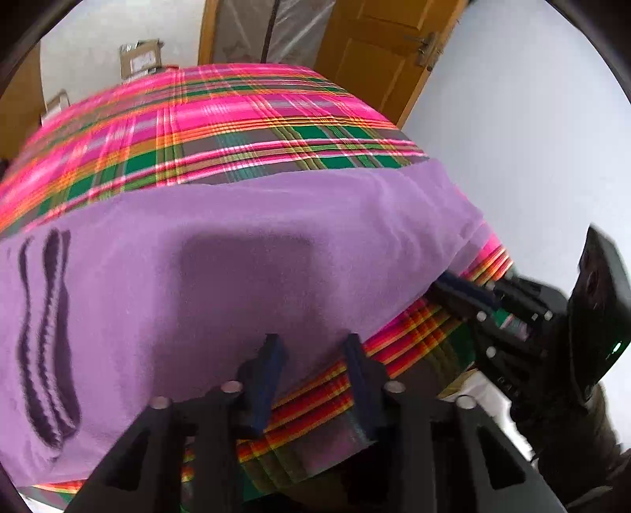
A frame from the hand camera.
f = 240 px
**How far is the spot at (503, 378) from me, looking through this camera? [millimetres] Roughly is fine. Write numbers in words.**
One hundred twenty-three millimetres

**please estimate depth for the spot at (142, 401)
[millimetres] Roughly is fine. Write numbers in words.**
Ninety-six millimetres

**the depth at the spot at (363, 135)? [millimetres] Roughly is fine. Write numbers in words.**
Three hundred one millimetres

**Is the camera more than 250 millimetres away from the spot at (454, 355)? Return a boolean.**
False

